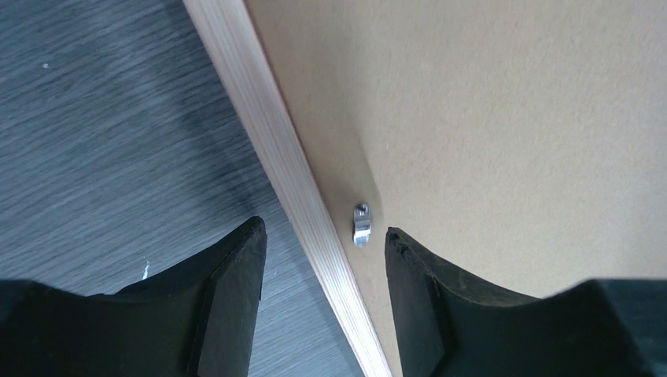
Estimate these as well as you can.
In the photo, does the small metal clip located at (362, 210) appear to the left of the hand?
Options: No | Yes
No
